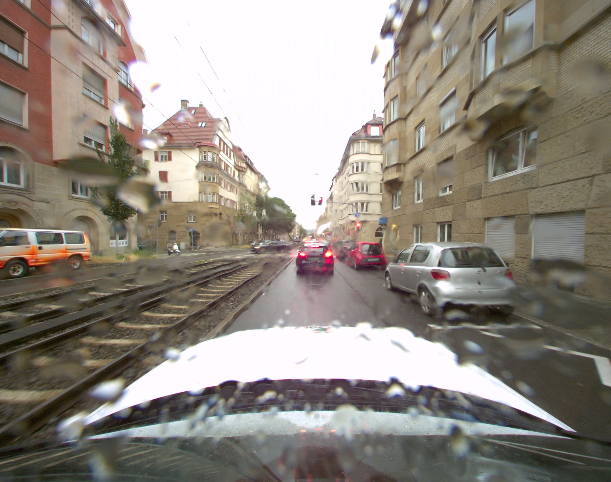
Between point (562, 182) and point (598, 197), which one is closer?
point (598, 197)

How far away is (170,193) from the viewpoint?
37.3 metres

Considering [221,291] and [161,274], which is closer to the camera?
[221,291]

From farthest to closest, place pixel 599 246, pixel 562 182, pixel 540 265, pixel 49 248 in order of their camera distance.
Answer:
pixel 49 248, pixel 540 265, pixel 562 182, pixel 599 246

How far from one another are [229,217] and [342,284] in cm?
4166

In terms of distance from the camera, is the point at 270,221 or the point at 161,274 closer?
the point at 161,274

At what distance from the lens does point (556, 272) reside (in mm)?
6567

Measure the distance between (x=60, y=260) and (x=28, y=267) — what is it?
1.19 meters

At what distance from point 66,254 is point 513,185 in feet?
61.5

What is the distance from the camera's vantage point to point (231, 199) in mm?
46401

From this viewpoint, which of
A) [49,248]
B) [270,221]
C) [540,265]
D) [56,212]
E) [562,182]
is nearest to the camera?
[562,182]

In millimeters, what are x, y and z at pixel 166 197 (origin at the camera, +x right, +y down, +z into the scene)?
(-23328, -6736, 37271)

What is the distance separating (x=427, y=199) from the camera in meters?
13.4

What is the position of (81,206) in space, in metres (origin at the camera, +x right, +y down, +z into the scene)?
(-16.08, -2.35, 16.09)

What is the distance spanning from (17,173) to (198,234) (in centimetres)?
2513

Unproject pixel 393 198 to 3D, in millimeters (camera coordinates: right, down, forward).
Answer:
(7065, -3451, 19404)

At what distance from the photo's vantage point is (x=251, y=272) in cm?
1197

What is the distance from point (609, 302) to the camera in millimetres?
5002

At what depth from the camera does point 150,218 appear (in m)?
37.4

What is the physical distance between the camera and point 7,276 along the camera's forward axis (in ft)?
28.6

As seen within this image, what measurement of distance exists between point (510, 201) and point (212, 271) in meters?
12.2

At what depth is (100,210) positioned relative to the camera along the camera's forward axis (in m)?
14.4

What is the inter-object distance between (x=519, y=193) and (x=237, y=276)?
1117cm
